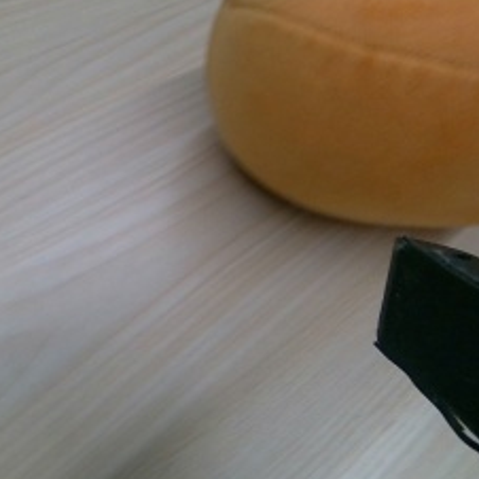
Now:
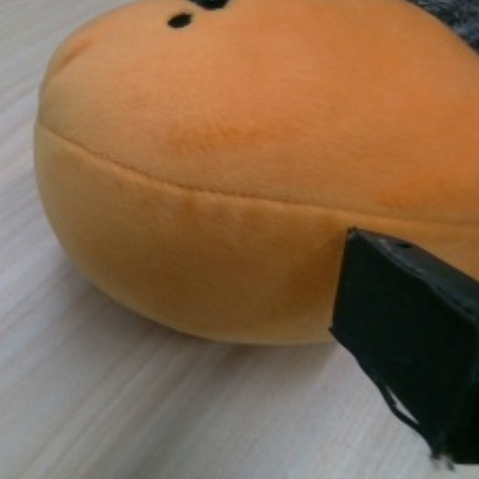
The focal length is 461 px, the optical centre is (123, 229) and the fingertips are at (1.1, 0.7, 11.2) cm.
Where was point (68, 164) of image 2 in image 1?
[263, 31]
